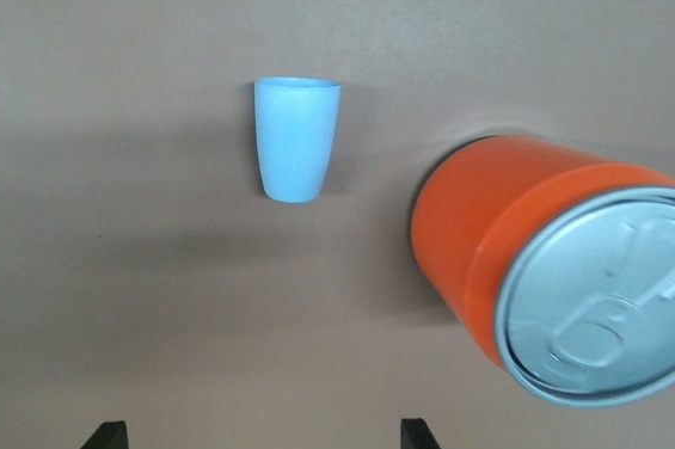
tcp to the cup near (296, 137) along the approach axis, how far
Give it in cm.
Around 25.3cm.

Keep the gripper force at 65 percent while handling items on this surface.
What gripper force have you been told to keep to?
I've been told to keep the gripper force at 65 percent.

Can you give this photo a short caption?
Blue cup and orange can

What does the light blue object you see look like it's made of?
Plastic, by the look of it

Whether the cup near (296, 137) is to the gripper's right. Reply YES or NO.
YES.

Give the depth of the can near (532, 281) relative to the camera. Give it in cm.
Around 30.3cm.

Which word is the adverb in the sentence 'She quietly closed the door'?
Quietly

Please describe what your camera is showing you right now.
I'm looking at a plain grey-brown surface with a small light blue cup near the top and an orange can at the right, partly cut off by the edge of the view. The can's silvery end with a pull tab faces me. Two dark tips, likely my gripper's, show along the bottom edge.

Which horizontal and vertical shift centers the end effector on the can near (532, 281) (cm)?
16.8cm to the right and 2.8cm up.

